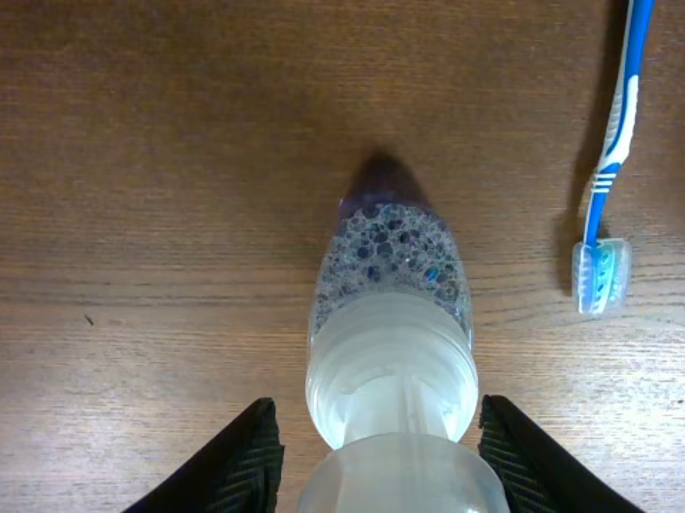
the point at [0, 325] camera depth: 25.4 cm.
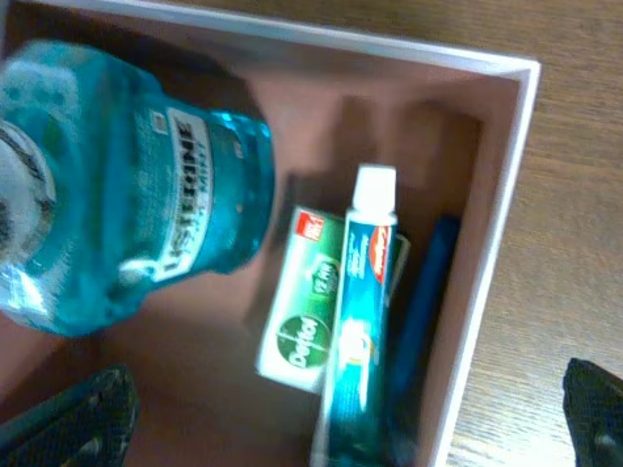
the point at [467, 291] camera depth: 14.0 cm.
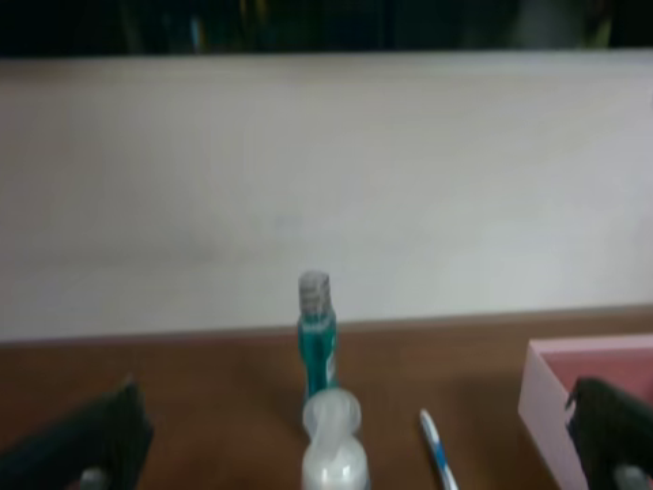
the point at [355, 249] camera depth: 65.3 cm.
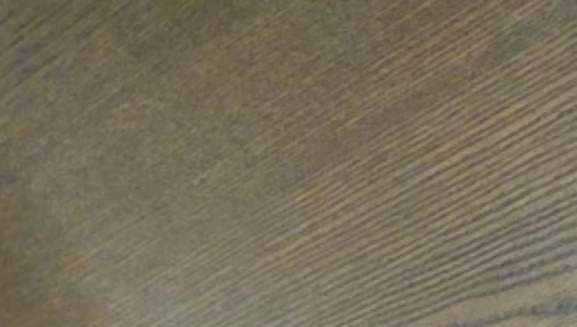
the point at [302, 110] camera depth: 25.2 cm.
